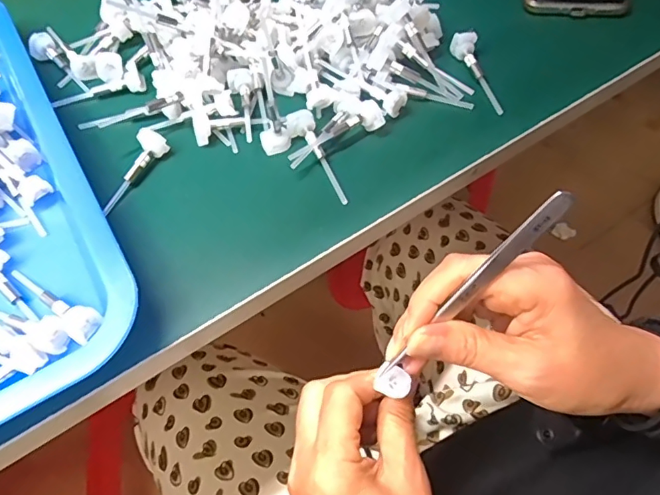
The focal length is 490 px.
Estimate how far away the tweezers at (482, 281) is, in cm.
23.8
